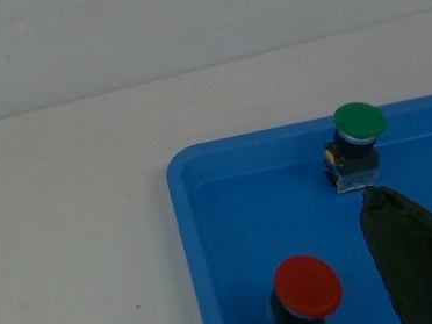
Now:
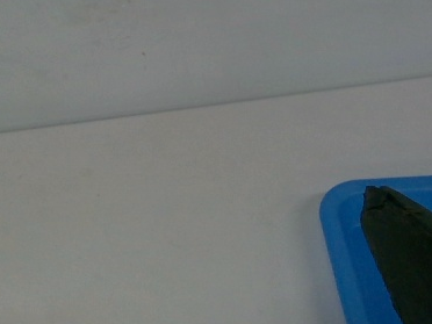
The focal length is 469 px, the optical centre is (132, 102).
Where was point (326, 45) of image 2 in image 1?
[173, 36]
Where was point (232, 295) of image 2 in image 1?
[98, 264]
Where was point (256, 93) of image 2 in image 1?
[117, 85]
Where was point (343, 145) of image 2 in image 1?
[191, 121]
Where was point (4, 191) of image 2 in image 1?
out of view
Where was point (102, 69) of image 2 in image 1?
out of view
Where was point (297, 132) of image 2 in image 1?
[153, 115]
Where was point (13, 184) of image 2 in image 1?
out of view
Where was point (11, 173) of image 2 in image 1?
out of view
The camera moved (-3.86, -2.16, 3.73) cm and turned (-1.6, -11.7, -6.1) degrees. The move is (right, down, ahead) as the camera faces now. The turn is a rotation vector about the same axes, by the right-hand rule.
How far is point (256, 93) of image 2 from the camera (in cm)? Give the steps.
Match in image 1: (117, 85)
Lens distortion: small
With the camera's turn undone = (117, 85) rotated by (1.6, 11.7, 6.1) degrees = (216, 75)
Shift in x = 216 - 256 = -40 px
Pixels from centre = 216 - 132 = 84 px
Depth = (focal length * move right - pixels from centre * move ahead) / shift = (469 * (-3.86) - 84 * 3.73) / (-40) = (-1810.34 - 313.32) / (-40) = -2123.66 / (-40) = 53.1 cm
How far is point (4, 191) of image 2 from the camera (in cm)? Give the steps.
Match in image 1: out of view, so can't triangulate
Estimated depth ≈ 48.6 cm
